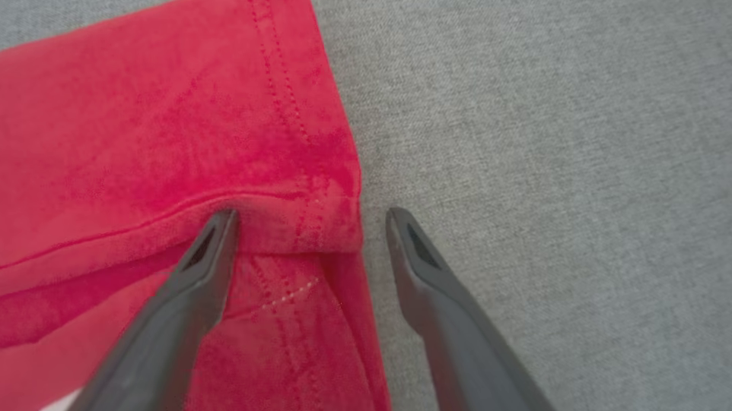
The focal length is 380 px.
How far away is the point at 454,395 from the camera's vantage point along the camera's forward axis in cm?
6.8

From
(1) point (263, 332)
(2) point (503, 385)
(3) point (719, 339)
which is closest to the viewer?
(2) point (503, 385)

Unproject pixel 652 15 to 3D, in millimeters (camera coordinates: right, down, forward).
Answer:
(96, -64, 128)

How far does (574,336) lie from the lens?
0.357ft

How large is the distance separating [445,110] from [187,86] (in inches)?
3.00

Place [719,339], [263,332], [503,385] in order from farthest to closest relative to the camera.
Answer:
[719,339] → [263,332] → [503,385]

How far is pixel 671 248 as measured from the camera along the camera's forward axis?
11.4 cm

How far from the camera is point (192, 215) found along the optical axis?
0.304 ft

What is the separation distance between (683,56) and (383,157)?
10.4cm

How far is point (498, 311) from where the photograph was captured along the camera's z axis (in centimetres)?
10.8

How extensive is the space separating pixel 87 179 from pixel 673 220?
167mm

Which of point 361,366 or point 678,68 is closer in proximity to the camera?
point 361,366

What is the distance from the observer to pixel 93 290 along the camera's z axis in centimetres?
9.5

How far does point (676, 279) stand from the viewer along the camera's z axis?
0.371 ft

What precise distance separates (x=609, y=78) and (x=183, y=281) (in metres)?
0.135

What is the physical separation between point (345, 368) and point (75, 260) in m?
0.074

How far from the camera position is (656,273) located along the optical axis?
0.370 ft

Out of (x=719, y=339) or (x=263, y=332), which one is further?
(x=719, y=339)

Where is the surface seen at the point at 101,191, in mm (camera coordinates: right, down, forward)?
(-72, -4, 94)

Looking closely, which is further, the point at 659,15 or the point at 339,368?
the point at 659,15

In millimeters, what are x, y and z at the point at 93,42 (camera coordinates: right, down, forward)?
(-81, -48, 98)

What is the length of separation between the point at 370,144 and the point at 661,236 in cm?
8.7

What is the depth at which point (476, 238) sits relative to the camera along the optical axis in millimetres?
111
